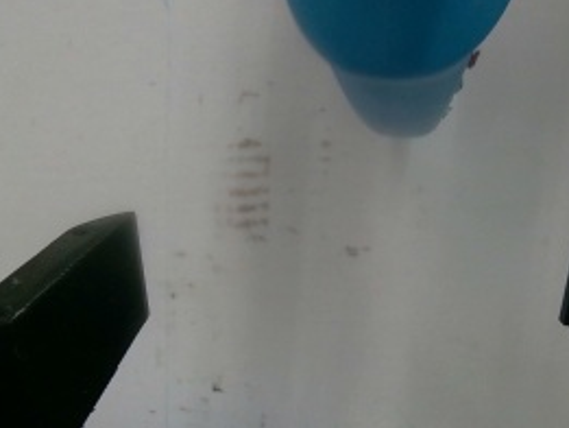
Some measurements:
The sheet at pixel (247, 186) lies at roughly 33.6 cm from the camera.
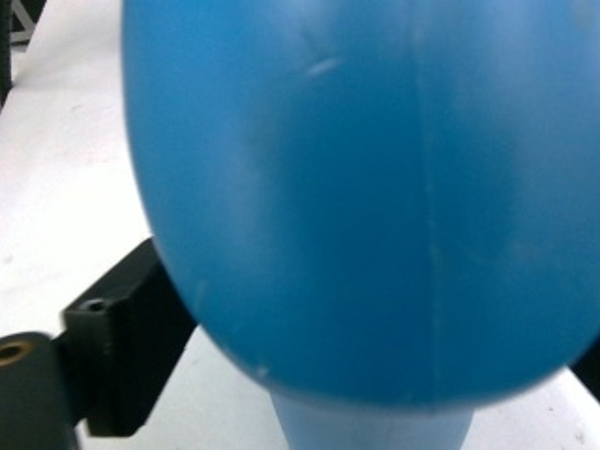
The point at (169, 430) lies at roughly 16.7 cm from the camera.
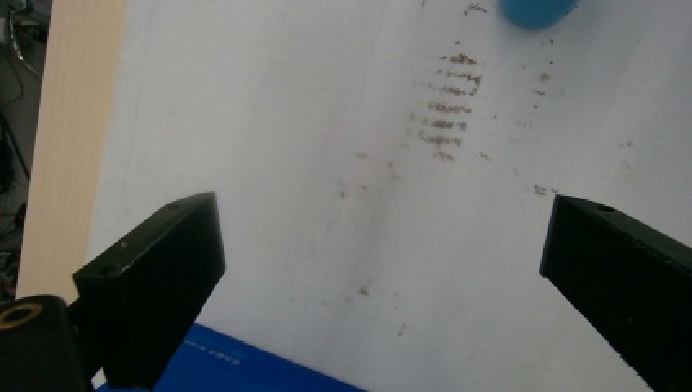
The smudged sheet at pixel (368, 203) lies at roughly 26.2 cm from the camera.
